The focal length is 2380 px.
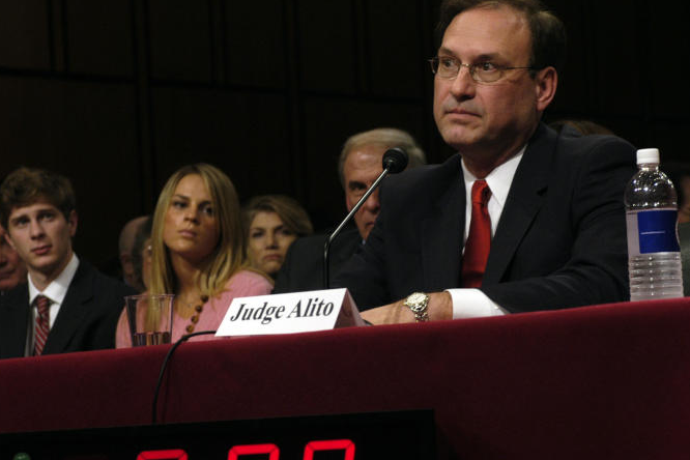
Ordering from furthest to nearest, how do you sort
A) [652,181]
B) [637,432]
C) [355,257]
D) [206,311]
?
[206,311], [355,257], [652,181], [637,432]

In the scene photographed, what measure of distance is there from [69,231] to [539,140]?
3744mm

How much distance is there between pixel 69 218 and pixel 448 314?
188 inches

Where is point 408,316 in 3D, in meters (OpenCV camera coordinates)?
(0.10, 0.14, 3.73)

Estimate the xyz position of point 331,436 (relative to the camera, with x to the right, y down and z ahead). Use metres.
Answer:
(-0.02, 0.23, 2.59)

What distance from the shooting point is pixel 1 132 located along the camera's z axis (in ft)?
38.0

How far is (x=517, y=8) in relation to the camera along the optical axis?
4.78 metres

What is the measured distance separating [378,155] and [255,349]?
5.38m

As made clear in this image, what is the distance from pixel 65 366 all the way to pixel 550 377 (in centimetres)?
75

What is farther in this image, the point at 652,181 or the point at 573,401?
the point at 652,181

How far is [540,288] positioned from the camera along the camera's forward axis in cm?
391

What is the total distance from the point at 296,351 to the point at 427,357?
0.68 feet

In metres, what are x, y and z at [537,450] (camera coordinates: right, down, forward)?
(0.22, 0.25, 2.68)

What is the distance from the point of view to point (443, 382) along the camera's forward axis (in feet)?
9.06

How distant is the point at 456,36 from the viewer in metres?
4.75

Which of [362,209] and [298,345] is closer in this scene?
[298,345]

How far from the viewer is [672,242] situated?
11.4ft

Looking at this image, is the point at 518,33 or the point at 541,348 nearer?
the point at 541,348

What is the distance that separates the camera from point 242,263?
7569mm

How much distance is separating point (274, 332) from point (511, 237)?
4.45ft

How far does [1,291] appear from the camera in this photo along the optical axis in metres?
9.74

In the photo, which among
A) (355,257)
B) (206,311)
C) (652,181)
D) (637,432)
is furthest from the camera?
(206,311)

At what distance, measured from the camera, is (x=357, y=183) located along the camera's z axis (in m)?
8.39
